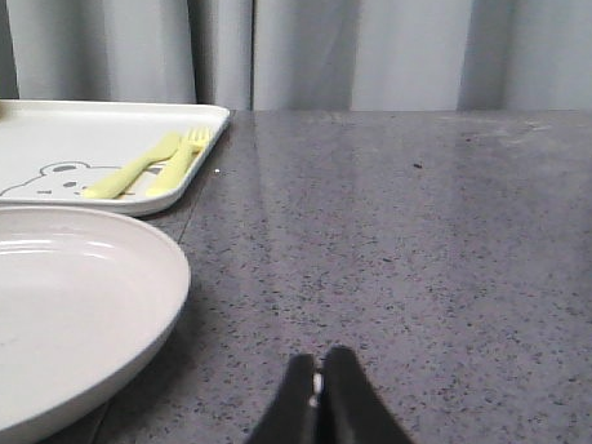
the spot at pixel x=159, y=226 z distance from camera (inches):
16.4
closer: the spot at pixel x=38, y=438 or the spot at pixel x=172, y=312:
spot at pixel x=38, y=438
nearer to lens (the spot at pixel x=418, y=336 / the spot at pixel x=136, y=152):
spot at pixel x=418, y=336
